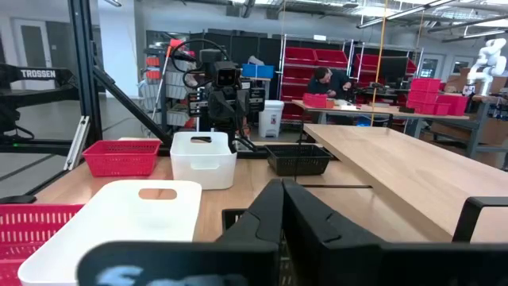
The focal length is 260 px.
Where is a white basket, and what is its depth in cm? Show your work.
Location: (203, 161)
Opposite edges: (171, 160), (235, 160)
Span in pixels = 235 - 171 = 64 px
True span ≈ 12.6 cm
Depth = focal length · true span / span in pixels = 260 · 12.6 / 64 = 51.2 cm
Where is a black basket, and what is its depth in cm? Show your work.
Location: (313, 158)
Opposite edges: (268, 160), (329, 160)
Span in pixels = 329 - 268 = 61 px
True span ≈ 15.5 cm
Depth = focal length · true span / span in pixels = 260 · 15.5 / 61 = 66.1 cm
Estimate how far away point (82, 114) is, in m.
0.662
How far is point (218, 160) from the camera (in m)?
0.521
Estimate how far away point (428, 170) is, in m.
0.306
